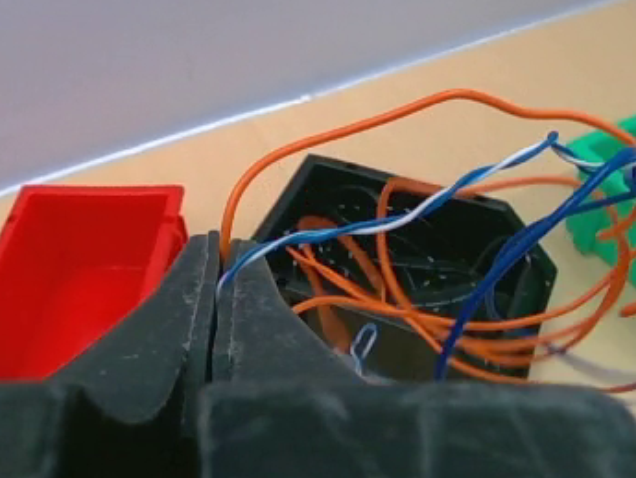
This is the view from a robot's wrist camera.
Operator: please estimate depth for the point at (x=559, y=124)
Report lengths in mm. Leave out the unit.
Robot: 646
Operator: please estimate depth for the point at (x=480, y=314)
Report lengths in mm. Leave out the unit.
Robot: 465
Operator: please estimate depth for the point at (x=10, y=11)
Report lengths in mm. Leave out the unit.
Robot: 517
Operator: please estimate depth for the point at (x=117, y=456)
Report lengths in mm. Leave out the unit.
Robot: 46
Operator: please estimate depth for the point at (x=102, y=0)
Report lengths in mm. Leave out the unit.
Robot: 545
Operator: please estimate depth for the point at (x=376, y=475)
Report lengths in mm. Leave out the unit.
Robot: 33
